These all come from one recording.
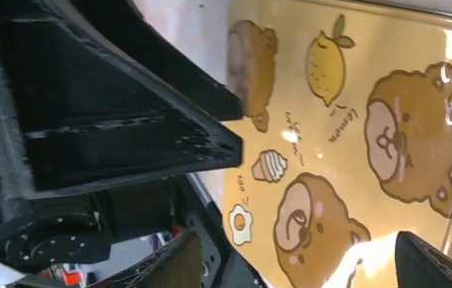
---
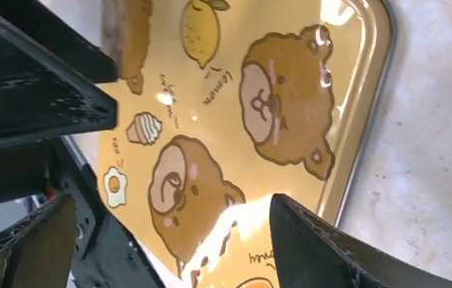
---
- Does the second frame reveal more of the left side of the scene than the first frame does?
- no
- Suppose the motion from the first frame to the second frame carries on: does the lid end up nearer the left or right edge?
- left
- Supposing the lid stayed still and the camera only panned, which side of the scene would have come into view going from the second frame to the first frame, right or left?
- left
